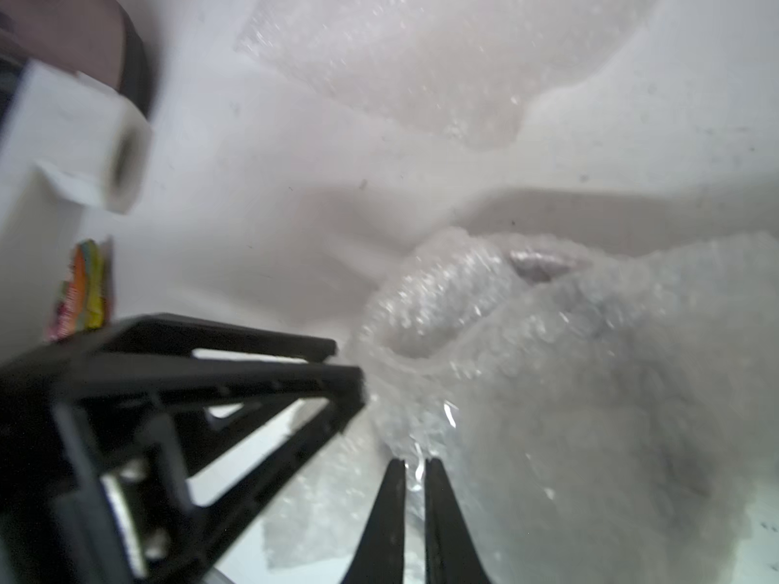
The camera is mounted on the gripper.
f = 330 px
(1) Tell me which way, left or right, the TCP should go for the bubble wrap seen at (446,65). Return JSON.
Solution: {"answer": "right"}
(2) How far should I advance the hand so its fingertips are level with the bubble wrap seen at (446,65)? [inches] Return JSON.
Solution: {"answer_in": 7.2}
